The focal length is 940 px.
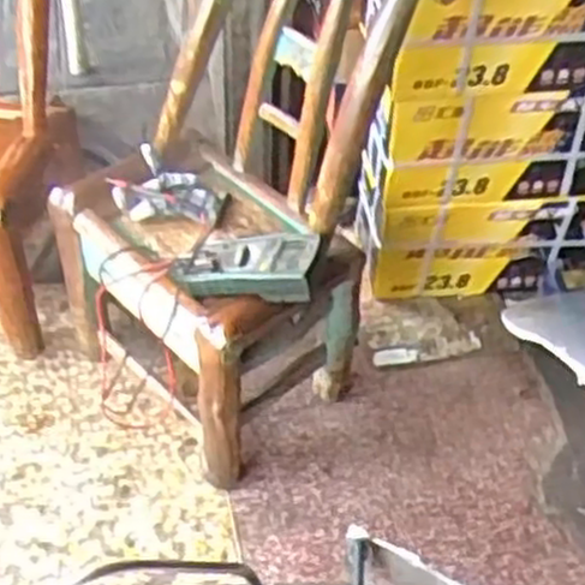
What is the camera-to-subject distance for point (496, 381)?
1.544m

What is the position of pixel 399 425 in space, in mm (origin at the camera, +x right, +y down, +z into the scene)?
(171, 213, 1490)

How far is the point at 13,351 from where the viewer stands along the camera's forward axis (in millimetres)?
1553

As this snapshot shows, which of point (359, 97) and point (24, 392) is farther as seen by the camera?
point (24, 392)

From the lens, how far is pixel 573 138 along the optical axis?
4.861ft

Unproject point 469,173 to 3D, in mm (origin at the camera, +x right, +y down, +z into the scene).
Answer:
(283, -191, 1499)

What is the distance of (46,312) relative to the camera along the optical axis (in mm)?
1660

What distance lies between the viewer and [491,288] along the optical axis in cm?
168.5

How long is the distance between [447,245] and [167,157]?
505 mm

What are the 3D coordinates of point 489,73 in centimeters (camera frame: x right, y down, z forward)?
(28.5, -31.6, 135.4)

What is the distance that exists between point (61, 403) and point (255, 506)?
14.38 inches

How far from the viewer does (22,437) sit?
145.5cm

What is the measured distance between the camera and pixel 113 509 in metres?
1.362

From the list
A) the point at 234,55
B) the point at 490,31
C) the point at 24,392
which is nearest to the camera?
the point at 490,31

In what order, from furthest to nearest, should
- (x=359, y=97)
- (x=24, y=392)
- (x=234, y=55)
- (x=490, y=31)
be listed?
(x=234, y=55) → (x=24, y=392) → (x=490, y=31) → (x=359, y=97)

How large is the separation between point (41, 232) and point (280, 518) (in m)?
0.731

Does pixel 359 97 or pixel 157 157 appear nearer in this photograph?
pixel 359 97

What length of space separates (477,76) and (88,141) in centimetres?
80.1

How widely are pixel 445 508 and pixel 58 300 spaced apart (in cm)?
76.2

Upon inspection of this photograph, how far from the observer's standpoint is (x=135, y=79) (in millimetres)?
2108

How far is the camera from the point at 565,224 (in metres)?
1.602

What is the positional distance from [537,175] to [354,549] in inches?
36.96
